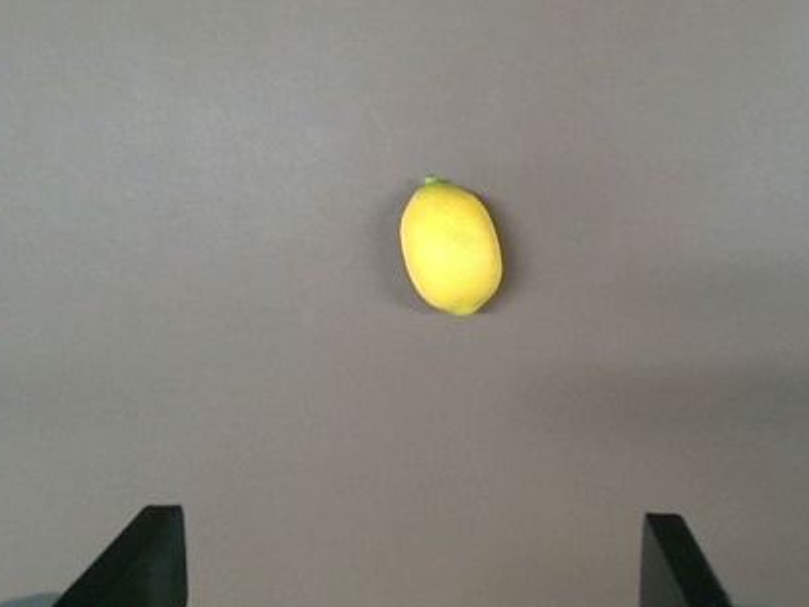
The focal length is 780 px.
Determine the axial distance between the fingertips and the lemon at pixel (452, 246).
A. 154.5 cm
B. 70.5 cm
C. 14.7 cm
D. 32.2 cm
D. 32.2 cm
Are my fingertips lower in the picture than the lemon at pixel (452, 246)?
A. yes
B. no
A. yes
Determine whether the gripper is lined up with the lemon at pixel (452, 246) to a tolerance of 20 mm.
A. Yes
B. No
B. No
